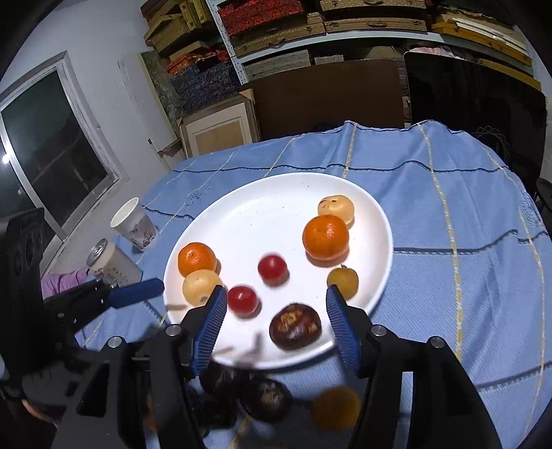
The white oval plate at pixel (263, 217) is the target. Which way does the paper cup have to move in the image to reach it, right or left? Right
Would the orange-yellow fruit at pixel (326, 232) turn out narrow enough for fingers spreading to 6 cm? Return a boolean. True
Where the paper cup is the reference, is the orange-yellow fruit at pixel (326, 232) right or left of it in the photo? Right
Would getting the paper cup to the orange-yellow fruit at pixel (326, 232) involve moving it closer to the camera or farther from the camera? Closer
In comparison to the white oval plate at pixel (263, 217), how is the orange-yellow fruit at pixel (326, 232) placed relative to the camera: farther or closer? Closer
